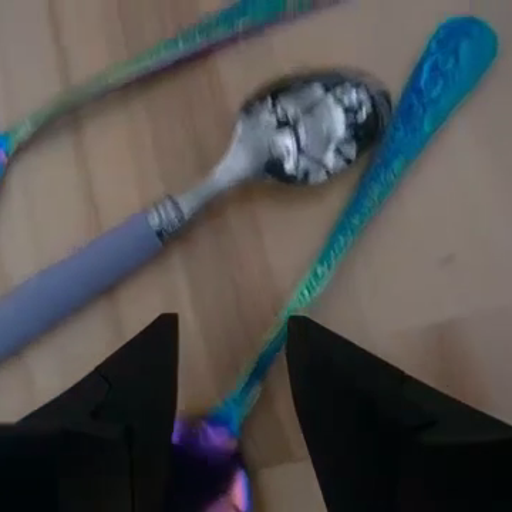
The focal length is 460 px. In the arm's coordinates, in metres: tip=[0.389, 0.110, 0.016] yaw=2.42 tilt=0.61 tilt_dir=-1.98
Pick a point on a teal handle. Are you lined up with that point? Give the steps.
Teal handle: pixel (398, 142)
Spot straight below the gripper: (252, 344)
Gap right in the image ≈ 0.045 m
Gap up in the image ≈ 0.057 m
Image right, in the arm's axes = (cos(yaw), sin(yaw)) = (cos(2.42), sin(2.42)) = (-0.751, 0.661)
Image up, in the arm's axes = (-sin(yaw), cos(yaw)) = (-0.661, -0.751)
Move = gap right × image right + gap up × image up = 0.045 × (-0.751, 0.661) + 0.057 × (-0.661, -0.751) = (-0.071, -0.013) m
Goal = tip + move = (0.389, 0.110) + (-0.071, -0.013) = (0.318, 0.097) m
Length of the move = √((-0.071)² + (-0.013)²) = 0.072 m
Lined up (within 0.02 m)? 0.072 ≥ 0.02, so no
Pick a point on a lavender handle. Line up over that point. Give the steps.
Lavender handle: pixel (70, 278)
Spot straight below the gripper: (252, 344)
Gap right in the image ≈ -0.052 m
Gap up in the image ≈ 0.020 m
Image right, in the arm's axes = (cos(yaw), sin(yaw)) = (cos(2.42), sin(2.42)) = (-0.751, 0.661)
Image up, in the arm's axes = (-sin(yaw), cos(yaw)) = (-0.661, -0.751)
Move = gap right × image right + gap up × image up = -0.052 × (-0.751, 0.661) + 0.020 × (-0.661, -0.751) = (0.026, -0.049) m
Goal = tip + move = (0.389, 0.110) + (0.026, -0.049) = (0.415, 0.061) m
Length of the move = √(0.026² + (-0.049)²) = 0.055 m
Lined up before moving (within 0.02 m)? 0.055 ≥ 0.02, so no
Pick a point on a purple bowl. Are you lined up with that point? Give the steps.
Purple bowl: pixel (204, 470)
Spot straight below the gripper: (252, 344)
Gap right in the image ≈ -0.013 m
Gap up in the image ≈ -0.033 m
Image right, in the arm's axes = (cos(yaw), sin(yaw)) = (cos(2.42), sin(2.42)) = (-0.751, 0.661)
Image up, in the arm's axes = (-sin(yaw), cos(yaw)) = (-0.661, -0.751)
Move = gap right × image right + gap up × image up = -0.013 × (-0.751, 0.661) + (-0.033) × (-0.661, -0.751) = (0.032, 0.016) m
Goal = tip + move = (0.389, 0.110) + (0.032, 0.016) = (0.421, 0.126) m
Length of the move = √(0.032² + 0.016²) = 0.036 m
Lined up (within 0.02 m)? 0.036 ≥ 0.02, so no
